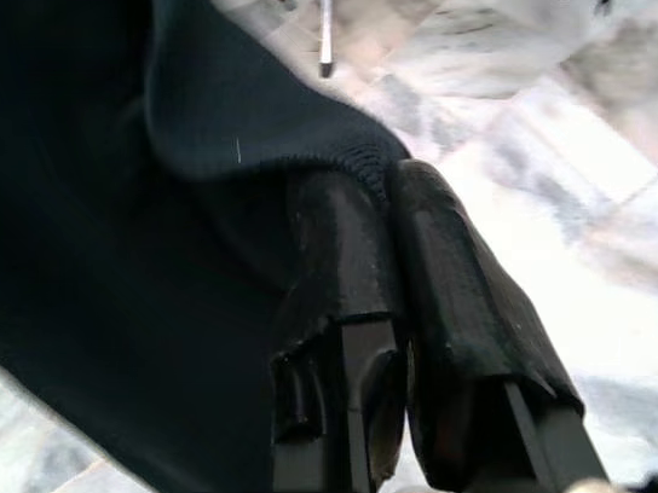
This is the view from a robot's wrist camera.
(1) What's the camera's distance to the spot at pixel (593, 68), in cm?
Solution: Its depth is about 98.4 centimeters.
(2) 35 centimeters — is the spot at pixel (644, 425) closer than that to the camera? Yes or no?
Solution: no
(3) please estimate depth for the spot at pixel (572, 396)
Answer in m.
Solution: The camera is 0.072 meters from the spot at pixel (572, 396).
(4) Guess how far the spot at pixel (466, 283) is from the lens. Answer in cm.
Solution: Around 6.0 centimeters.
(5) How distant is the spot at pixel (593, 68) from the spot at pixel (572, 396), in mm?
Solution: Straight line: 1117 millimeters.
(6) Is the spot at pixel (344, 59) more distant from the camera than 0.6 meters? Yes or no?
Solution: yes
